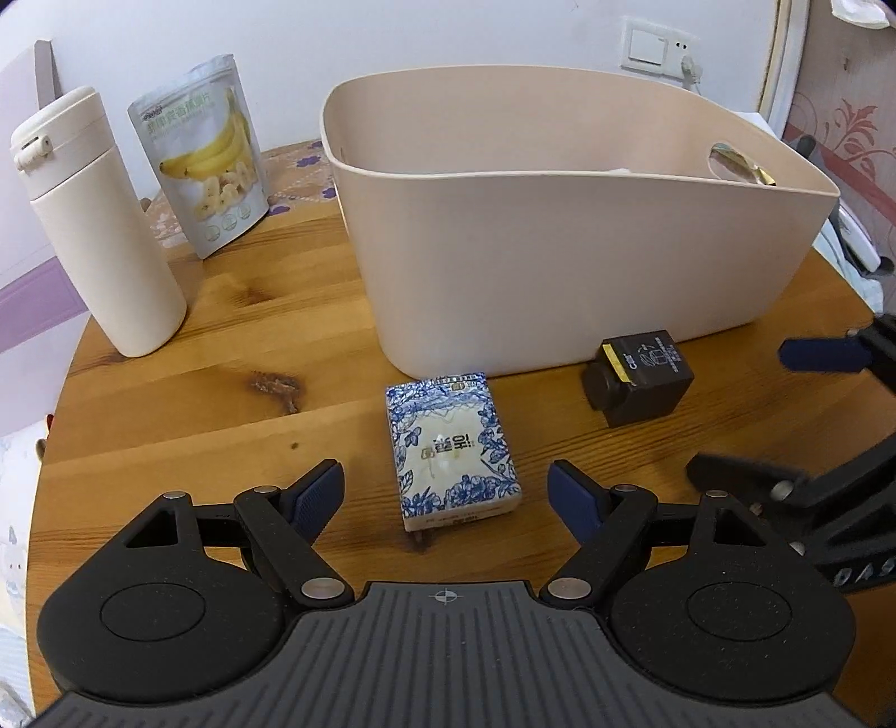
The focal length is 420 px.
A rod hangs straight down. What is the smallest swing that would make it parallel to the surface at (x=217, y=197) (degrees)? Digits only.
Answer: 10
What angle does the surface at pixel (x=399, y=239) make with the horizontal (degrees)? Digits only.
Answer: 86
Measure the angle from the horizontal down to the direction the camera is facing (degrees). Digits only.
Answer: 51
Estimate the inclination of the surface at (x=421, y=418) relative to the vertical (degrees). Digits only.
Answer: 89
